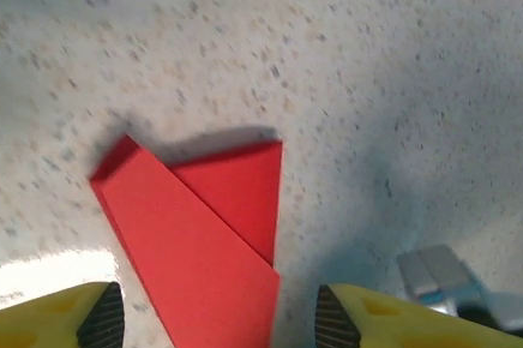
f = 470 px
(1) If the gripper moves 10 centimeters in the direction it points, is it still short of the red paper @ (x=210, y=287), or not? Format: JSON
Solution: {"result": false}
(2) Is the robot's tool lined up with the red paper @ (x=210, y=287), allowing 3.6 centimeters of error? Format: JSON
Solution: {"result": false}
